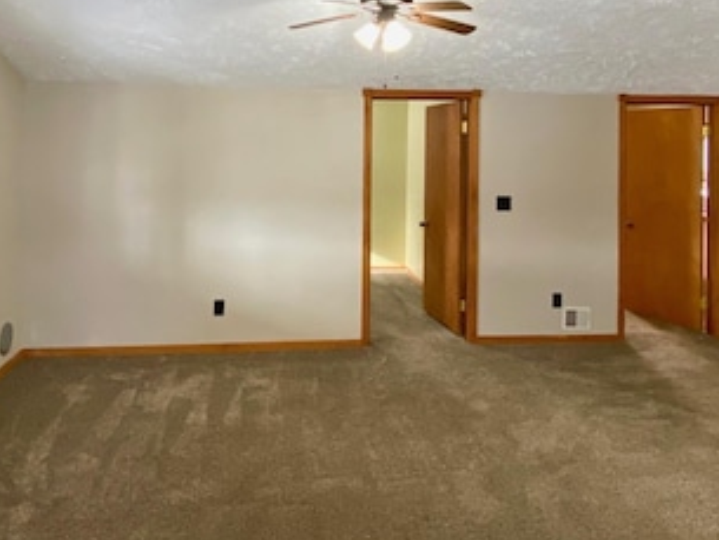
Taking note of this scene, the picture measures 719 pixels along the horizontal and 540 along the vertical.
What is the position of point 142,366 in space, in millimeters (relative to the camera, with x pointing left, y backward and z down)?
(1526, -4581, 620)

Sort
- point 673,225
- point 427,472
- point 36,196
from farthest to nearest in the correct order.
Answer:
point 673,225 → point 36,196 → point 427,472

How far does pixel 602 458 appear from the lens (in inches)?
133

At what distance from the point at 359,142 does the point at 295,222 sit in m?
0.80

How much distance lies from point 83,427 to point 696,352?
4.30 m

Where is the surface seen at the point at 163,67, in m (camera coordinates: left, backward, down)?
(1.37, -4.15, -1.44)

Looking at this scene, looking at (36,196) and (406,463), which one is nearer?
(406,463)

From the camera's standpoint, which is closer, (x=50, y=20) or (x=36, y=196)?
(x=50, y=20)

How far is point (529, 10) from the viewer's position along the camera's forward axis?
345 centimetres

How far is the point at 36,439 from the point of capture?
11.4 feet

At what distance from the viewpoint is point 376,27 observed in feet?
8.81

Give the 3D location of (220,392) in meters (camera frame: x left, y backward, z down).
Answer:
(0.88, -4.14, 0.71)

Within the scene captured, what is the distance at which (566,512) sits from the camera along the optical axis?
9.55 feet

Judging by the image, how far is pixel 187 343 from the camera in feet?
16.1

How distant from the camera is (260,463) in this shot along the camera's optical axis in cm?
328

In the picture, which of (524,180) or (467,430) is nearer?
(467,430)

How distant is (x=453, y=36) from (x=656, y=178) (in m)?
2.77

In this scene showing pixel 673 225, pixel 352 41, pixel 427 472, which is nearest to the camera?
pixel 427 472

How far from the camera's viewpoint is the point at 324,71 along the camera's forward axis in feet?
14.2

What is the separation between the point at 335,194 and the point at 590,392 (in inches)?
87.7

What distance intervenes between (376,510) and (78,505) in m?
1.27

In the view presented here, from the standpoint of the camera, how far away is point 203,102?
4.56 metres

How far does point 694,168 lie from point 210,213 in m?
4.04
